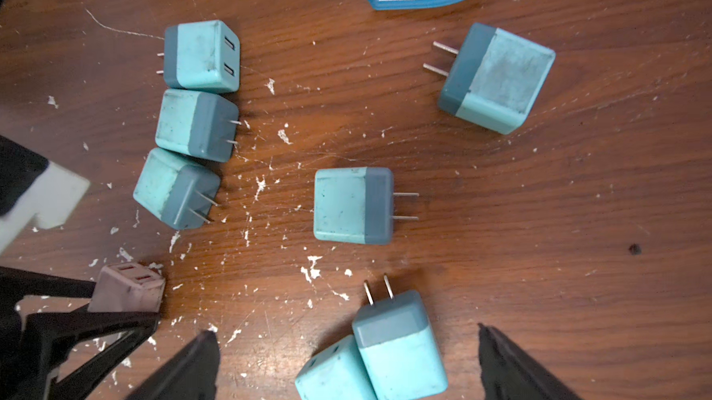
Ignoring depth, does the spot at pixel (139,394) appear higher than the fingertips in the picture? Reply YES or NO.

NO.

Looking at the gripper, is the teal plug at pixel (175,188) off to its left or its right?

Left.

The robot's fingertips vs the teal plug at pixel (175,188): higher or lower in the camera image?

Lower.

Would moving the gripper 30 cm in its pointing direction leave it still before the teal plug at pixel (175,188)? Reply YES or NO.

NO.

